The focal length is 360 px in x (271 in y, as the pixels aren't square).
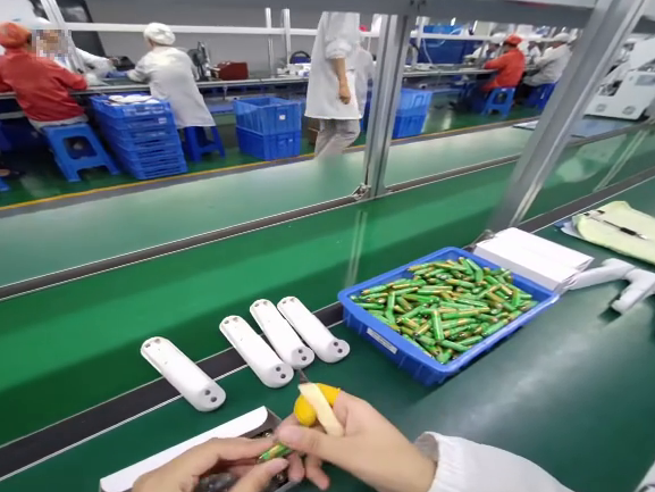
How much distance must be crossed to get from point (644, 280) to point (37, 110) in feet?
11.063

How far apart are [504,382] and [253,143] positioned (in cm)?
332.9

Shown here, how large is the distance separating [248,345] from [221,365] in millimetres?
45

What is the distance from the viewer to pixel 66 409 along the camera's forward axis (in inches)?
14.66

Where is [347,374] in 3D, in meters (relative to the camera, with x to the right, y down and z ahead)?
(0.024, 0.207, 0.416)

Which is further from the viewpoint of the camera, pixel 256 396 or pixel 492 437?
pixel 256 396

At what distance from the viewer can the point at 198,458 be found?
0.675ft

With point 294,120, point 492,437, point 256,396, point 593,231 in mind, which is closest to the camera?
point 492,437

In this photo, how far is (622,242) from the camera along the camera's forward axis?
2.422ft

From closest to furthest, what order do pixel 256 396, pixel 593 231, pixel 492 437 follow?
pixel 492 437 → pixel 256 396 → pixel 593 231

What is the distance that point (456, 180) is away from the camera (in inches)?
36.51

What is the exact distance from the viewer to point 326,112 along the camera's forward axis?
256.1 cm

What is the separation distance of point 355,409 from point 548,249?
45.5cm

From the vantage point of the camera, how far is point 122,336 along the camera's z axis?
1.420ft

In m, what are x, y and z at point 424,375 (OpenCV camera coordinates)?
(0.113, 0.200, 0.400)

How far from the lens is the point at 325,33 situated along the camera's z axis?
2156 mm

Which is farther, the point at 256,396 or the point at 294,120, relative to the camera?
the point at 294,120

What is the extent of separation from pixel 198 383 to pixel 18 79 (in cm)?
303.0

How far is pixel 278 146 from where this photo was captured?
3322mm

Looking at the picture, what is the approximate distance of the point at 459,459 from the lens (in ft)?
0.786

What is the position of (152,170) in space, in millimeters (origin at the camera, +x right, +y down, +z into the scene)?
(-1415, -806, 2895)

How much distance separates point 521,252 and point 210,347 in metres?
0.481
